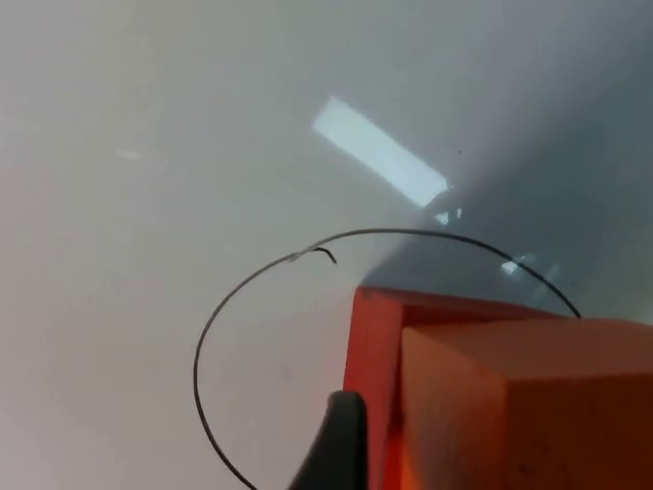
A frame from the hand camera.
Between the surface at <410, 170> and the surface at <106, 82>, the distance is 89 mm.
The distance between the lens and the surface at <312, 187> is 181 mm.
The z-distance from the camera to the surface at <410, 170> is 185 mm.
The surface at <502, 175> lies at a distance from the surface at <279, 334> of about 82 mm.
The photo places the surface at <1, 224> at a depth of 171 mm.
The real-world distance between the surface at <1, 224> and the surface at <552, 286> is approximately 159 mm.
